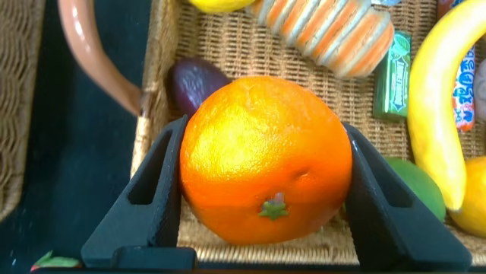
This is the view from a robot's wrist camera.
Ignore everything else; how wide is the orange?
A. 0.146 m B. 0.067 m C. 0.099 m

B

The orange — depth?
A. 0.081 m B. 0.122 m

A

